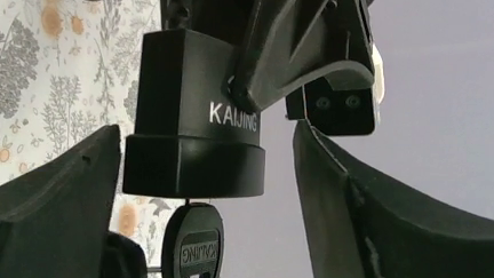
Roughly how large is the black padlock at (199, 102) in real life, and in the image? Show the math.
True size ≈ 4.7 cm
Edge pixels: (192, 197), (205, 34)
Apparent size = sqrt((205 - 192)^2 + (197 - 34)^2) = 164 px
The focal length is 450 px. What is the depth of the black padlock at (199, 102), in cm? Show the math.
Depth = focal length * true size / apparent size = 450 * 4.7 / 164 = 12.9 cm
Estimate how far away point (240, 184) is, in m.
0.141
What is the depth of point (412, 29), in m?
0.687
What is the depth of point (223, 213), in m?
0.708
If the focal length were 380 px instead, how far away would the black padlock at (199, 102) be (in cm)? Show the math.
Depth = focal length * true size / apparent size = 380 * 4.7 / 164 = 10.9 cm
